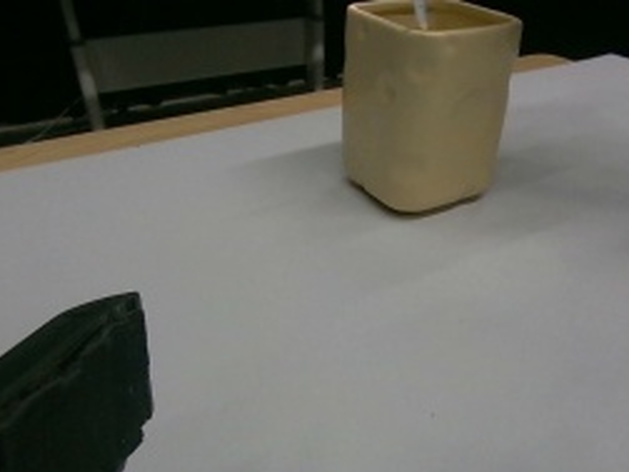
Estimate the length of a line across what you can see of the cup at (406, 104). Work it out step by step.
Actual size ~ 9.7 cm
Edges: (344, 101), (504, 111)
Size in pixels = sqrt((504 - 344)**2 + (111 - 101)**2) = 160 px
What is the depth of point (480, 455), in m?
0.209
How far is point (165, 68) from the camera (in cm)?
168.6
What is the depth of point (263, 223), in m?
0.337
